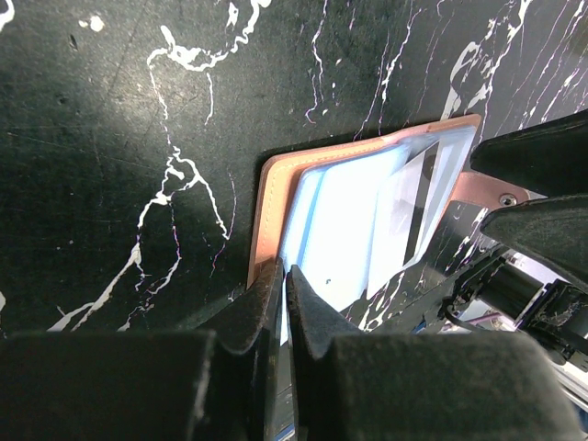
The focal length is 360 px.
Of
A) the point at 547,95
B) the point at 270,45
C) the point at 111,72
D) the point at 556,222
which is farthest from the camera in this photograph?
the point at 547,95

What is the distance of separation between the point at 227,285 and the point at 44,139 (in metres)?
0.083

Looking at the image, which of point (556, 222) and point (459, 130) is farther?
point (459, 130)

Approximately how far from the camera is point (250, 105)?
0.104 metres

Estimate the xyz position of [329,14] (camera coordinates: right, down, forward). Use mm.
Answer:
(12, -62, 106)

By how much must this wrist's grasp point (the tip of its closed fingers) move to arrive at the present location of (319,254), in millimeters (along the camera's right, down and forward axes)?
(16, -5, 8)

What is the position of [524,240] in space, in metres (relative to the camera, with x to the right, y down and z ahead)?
(0.096, 0.007, 0.144)

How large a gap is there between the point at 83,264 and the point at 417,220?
0.170 meters

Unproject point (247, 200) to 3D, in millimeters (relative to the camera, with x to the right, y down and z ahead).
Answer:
(-14, -8, 124)

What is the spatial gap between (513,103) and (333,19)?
0.624 feet

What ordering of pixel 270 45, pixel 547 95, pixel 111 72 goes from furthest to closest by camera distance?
pixel 547 95 → pixel 270 45 → pixel 111 72

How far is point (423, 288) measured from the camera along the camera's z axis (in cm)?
33.5

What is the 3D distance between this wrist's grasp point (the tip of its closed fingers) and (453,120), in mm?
121

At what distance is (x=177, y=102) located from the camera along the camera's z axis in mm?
90

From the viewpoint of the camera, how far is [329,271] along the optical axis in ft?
0.557

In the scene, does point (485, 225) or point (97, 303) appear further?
point (485, 225)

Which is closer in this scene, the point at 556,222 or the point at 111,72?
the point at 111,72

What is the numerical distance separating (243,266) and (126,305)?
45mm

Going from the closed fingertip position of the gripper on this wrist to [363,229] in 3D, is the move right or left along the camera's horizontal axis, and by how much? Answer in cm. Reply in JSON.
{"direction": "right", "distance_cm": 3.7}

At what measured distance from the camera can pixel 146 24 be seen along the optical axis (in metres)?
0.076

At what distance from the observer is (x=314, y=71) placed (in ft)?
0.372

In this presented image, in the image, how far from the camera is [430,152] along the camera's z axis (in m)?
0.177

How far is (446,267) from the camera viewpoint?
35.0 centimetres

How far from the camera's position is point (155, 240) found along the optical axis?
107 millimetres

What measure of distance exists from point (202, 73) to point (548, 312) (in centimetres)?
48.2

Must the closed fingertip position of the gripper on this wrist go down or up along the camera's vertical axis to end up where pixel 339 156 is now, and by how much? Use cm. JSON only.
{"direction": "up", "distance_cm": 4.4}
